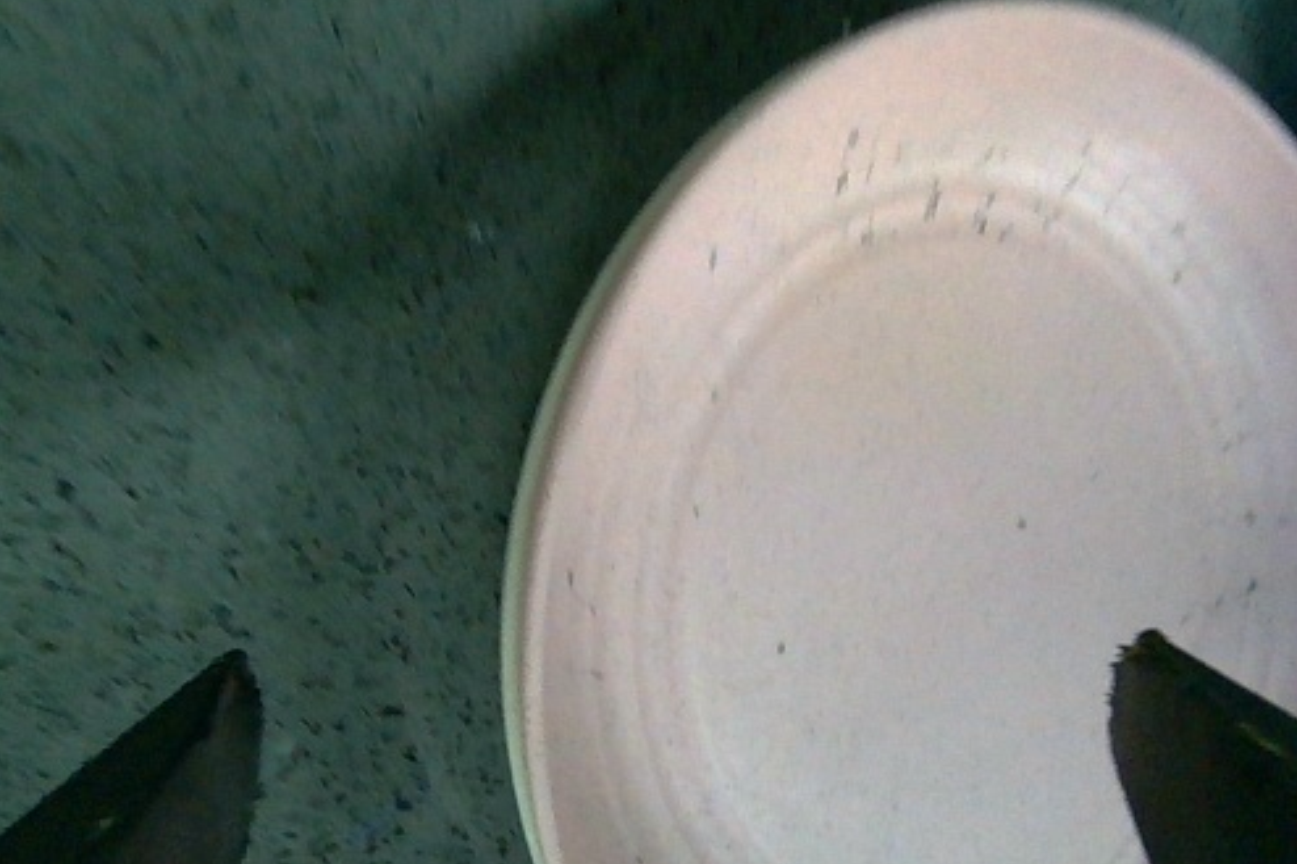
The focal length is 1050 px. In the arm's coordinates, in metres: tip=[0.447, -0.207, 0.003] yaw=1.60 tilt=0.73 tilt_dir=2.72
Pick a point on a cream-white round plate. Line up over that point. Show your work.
Cream-white round plate: at (526, 602)
Where the gripper would land: (499, 645)
Gap right in the image ≈ 0.003 m
Gap up in the image ≈ 0.007 m
Image right, in the arm's axes = (cos(yaw), sin(yaw)) = (cos(1.60), sin(1.60)) = (-0.029, 1.000)
Image up, in the arm's axes = (-sin(yaw), cos(yaw)) = (-1.000, -0.029)
Move = gap right × image right + gap up × image up = 0.003 × (-0.029, 1.000) + 0.007 × (-1.000, -0.029) = (-0.007, 0.003) m
Target = tip + move = (0.447, -0.207) + (-0.007, 0.003) = (0.440, -0.204) m
Length of the move = √((-0.007)² + 0.003²) = 0.008 m
Lined up before the move (within 0.02 m)? 0.008 < 0.02, so yes
